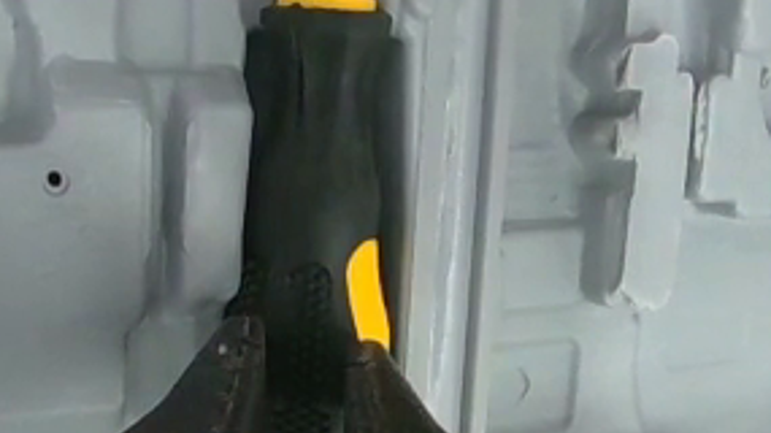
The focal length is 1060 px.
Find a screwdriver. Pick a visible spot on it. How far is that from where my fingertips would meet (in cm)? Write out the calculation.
Where the fingertips would meet: at (303, 360), depth ~ 14.9 cm
Screwdriver: at (320, 50), depth ~ 14.6 cm
Ahead = object depth - fingertip depth = 14.6 - 14.9 = -0.3 cm
Right of the fingertips ~ 0.2 cm
Down from the fingertips ~ -4.3 cm
Straight-line distance = sqrt(ahead**2 + right**2 + down**2) = sqrt((-0.3)**2 + 0.2**2 + (-4.3)**2) = 4.3 cm
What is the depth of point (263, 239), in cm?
14.6
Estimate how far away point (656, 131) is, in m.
0.185
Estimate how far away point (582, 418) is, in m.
0.196
